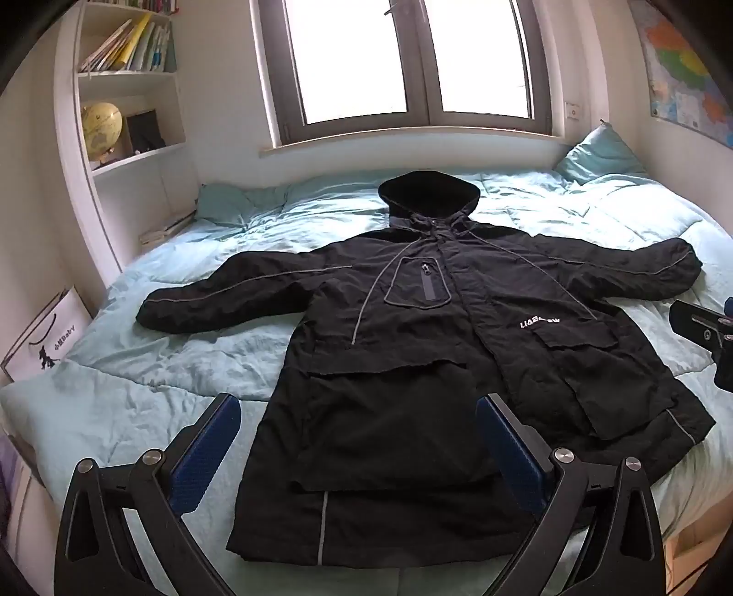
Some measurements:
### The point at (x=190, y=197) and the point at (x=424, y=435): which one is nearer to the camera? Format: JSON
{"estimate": "point at (x=424, y=435)"}

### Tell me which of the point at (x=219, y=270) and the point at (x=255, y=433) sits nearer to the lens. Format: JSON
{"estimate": "point at (x=255, y=433)"}

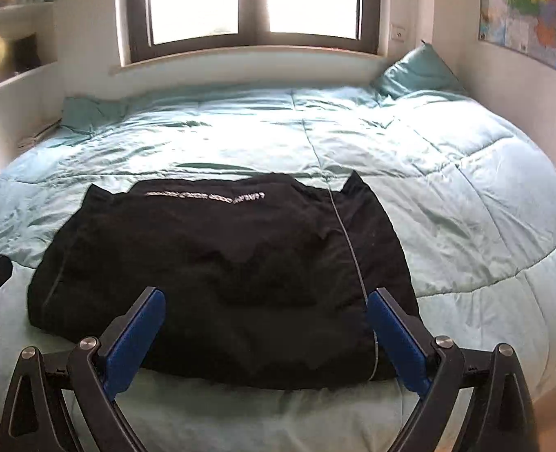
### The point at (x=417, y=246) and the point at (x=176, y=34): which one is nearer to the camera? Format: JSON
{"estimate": "point at (x=417, y=246)"}

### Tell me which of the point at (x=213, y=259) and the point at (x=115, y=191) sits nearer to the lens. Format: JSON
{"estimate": "point at (x=213, y=259)"}

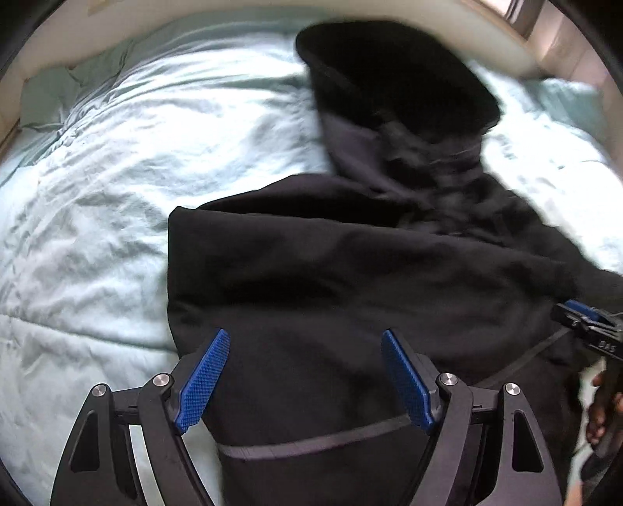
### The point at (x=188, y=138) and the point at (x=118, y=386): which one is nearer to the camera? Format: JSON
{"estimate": "point at (x=118, y=386)"}

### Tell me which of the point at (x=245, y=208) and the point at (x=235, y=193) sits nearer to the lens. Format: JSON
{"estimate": "point at (x=245, y=208)"}

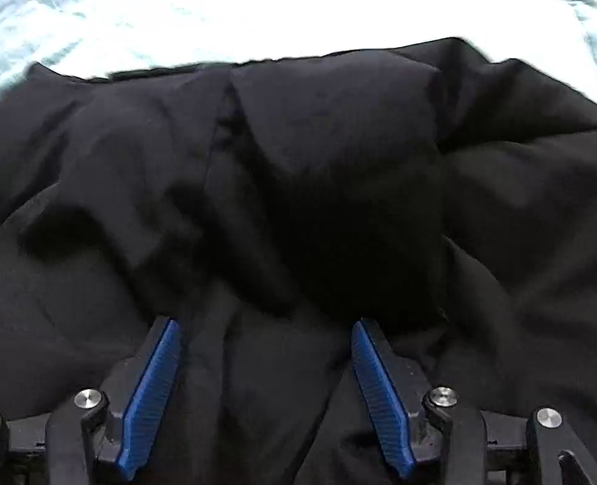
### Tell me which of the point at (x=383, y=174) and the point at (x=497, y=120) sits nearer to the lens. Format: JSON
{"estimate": "point at (x=383, y=174)"}

